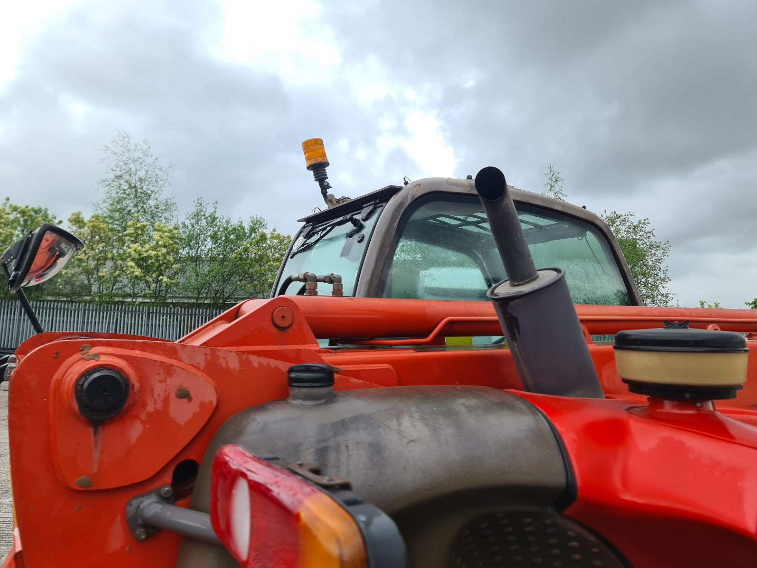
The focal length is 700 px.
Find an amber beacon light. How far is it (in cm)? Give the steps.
Position in the image: (317, 163)
Opposite edges: (310, 139), (328, 202)
Size in the image = √((328 − 310)² + (202 − 139)²) = 66 px
Physical size ≈ 32.2 cm
Distance from the camera = focal length × physical size / size in the image = 700 × 32.2 / 66 = 341.5 cm
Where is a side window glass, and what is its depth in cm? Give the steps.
Position in the image: (476, 262)
Opposite edges: (397, 248), (615, 262)
Size in the image = √((615 − 397)² + (262 − 248)²) = 218 px
Physical size ≈ 89.5 cm
Distance from the camera = focal length × physical size / size in the image = 700 × 89.5 / 218 = 287.4 cm
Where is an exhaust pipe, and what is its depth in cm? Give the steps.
Position in the image: (534, 305)
Opposite edges: (482, 171), (568, 394)
Size in the image = √((568 − 482)² + (394 − 171)²) = 239 px
Physical size ≈ 63.8 cm
Distance from the camera = focal length × physical size / size in the image = 700 × 63.8 / 239 = 186.9 cm
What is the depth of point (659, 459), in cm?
151.7
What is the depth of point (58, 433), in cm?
155.1
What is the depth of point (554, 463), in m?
1.57
